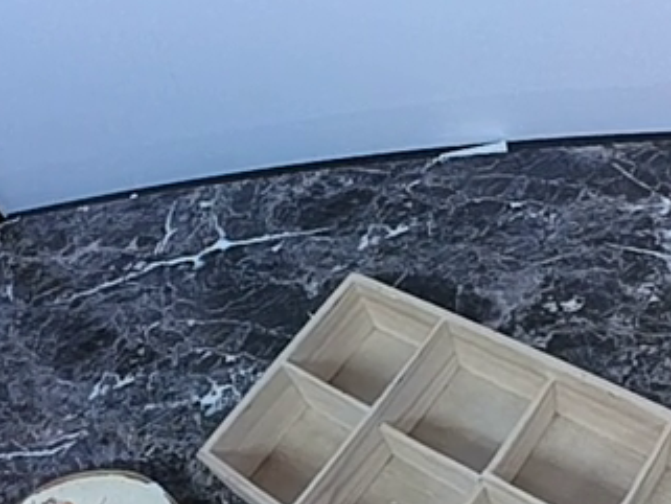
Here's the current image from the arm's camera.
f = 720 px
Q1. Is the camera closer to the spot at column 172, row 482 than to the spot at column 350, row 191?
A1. Yes

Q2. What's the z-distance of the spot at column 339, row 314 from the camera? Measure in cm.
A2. 47.4 cm

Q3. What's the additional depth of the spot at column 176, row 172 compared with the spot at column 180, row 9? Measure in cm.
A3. 14.9 cm

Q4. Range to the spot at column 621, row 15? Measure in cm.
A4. 51.3 cm

